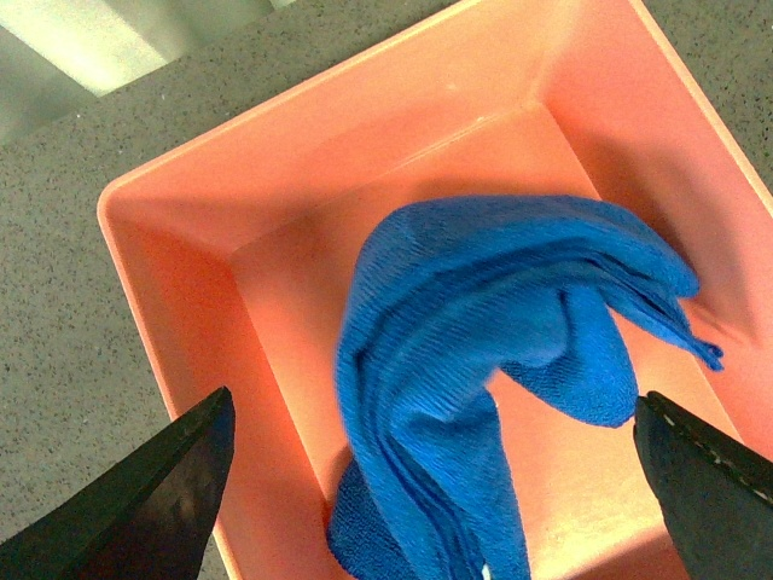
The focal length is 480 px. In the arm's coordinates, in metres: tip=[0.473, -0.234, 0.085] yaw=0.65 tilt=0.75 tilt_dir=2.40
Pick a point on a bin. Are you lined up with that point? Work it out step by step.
Bin: pixel (169, 291)
Where the gripper would land, going straight down: (443, 401)
Offset right in the image ≈ -0.133 m
Offset up in the image ≈ 0.050 m
Image right, in the arm's axes = (cos(yaw), sin(yaw)) = (cos(0.65), sin(0.65)) = (0.796, 0.605)
Image up, in the arm's axes = (-sin(yaw), cos(yaw)) = (-0.605, 0.796)
Move = offset right * image right + offset up * image up = -0.133 * (0.796, 0.605) + 0.050 * (-0.605, 0.796) = (-0.136, -0.041) m
Target = tip + move = (0.473, -0.234) + (-0.136, -0.041) = (0.337, -0.275) m
Length of the move = sqrt((-0.136)^2 + (-0.041)^2) = 0.142 m
Lined up (within 0.02 m)? 0.142 >= 0.02, so no
